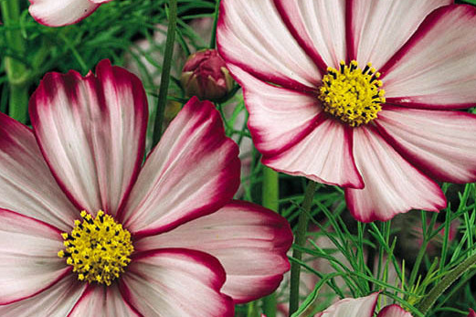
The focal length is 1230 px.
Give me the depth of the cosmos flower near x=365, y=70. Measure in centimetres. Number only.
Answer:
28.6
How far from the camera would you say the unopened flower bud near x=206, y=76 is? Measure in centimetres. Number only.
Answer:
29.5
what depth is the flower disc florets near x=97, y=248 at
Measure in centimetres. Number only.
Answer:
26.1
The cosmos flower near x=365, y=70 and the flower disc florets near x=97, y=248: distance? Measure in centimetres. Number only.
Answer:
7.5
